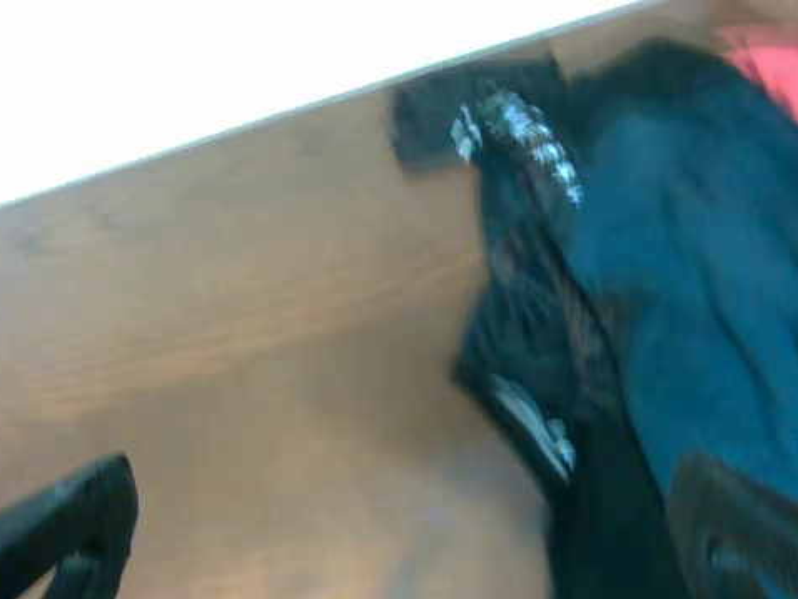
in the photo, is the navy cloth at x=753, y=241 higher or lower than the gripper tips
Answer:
higher
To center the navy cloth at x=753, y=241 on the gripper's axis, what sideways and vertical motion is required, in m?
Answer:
right 0.254, then down 0.052
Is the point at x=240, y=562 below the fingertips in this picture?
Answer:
yes
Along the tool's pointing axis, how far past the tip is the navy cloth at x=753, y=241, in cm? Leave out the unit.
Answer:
29.8
